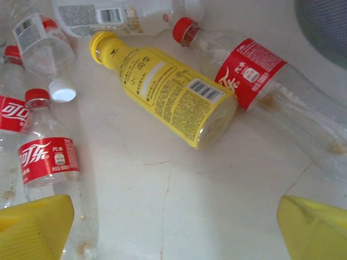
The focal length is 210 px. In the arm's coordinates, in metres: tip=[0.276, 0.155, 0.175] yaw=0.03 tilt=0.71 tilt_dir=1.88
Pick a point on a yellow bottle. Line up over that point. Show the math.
Yellow bottle: pixel (165, 89)
Spot straight below the gripper: (207, 187)
Offset right in the image ≈ -0.031 m
Offset up in the image ≈ 0.095 m
Image right, in the arm's axes = (cos(yaw), sin(yaw)) = (cos(0.03), sin(0.03)) = (1.000, 0.030)
Image up, in the arm's axes = (-sin(yaw), cos(yaw)) = (-0.030, 1.000)
Move = offset right × image right + offset up × image up = -0.031 × (1.000, 0.030) + 0.095 × (-0.030, 1.000) = (-0.034, 0.094) m
Target = tip + move = (0.276, 0.155) + (-0.034, 0.094) = (0.242, 0.249) m
Distance to move = √((-0.034)² + 0.094²) = 0.100 m
Lined up before moving (within 0.02 m)? 0.100 ≥ 0.02, so no
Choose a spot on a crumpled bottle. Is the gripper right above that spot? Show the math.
Crumpled bottle: pixel (38, 38)
Spot straight below the gripper: (207, 187)
Offset right in the image ≈ -0.212 m
Offset up in the image ≈ 0.191 m
Image right, in the arm's axes = (cos(yaw), sin(yaw)) = (cos(0.03), sin(0.03)) = (1.000, 0.030)
Image up, in the arm's axes = (-sin(yaw), cos(yaw)) = (-0.030, 1.000)
Move = offset right × image right + offset up × image up = -0.212 × (1.000, 0.030) + 0.191 × (-0.030, 1.000) = (-0.218, 0.185) m
Target = tip + move = (0.276, 0.155) + (-0.218, 0.185) = (0.058, 0.340) m
Distance to move = √((-0.218)² + 0.185²) = 0.286 m
Lined up (within 0.02 m)? 0.286 ≥ 0.02, so no
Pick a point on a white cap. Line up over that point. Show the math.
White cap: pixel (63, 90)
Spot straight below the gripper: (207, 187)
Offset right in the image ≈ -0.181 m
Offset up in the image ≈ 0.122 m
Image right, in the arm's axes = (cos(yaw), sin(yaw)) = (cos(0.03), sin(0.03)) = (1.000, 0.030)
Image up, in the arm's axes = (-sin(yaw), cos(yaw)) = (-0.030, 1.000)
Move = offset right × image right + offset up × image up = -0.181 × (1.000, 0.030) + 0.122 × (-0.030, 1.000) = (-0.185, 0.117) m
Target = tip + move = (0.276, 0.155) + (-0.185, 0.117) = (0.091, 0.272) m
Distance to move = √((-0.185)² + 0.117²) = 0.219 m
Lined up before moving (within 0.02 m)? 0.219 ≥ 0.02, so no
